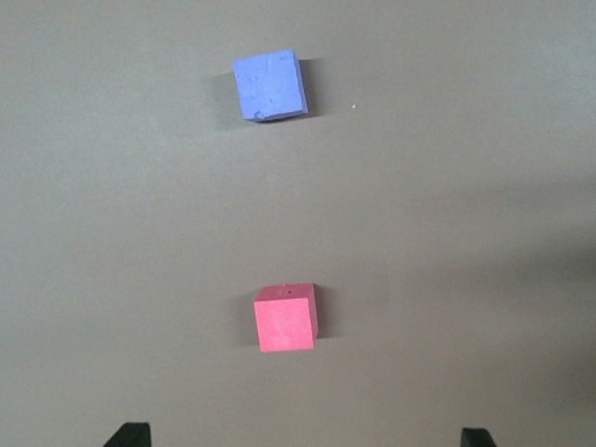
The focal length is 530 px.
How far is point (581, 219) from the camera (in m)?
0.592
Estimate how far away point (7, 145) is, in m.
0.596
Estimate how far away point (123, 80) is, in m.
0.577
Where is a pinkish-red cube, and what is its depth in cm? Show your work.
Pixel: (284, 319)
Opposite edges: (256, 320), (317, 316)
Span in pixels = √((317 - 256)² + (320 - 316)²) = 61 px
Actual span ≈ 6.6 cm
Depth = focal length · actual span / span in pixels = 530 · 6.6 / 61 = 57.3 cm
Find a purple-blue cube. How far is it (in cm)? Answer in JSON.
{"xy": [269, 84], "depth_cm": 51.6}
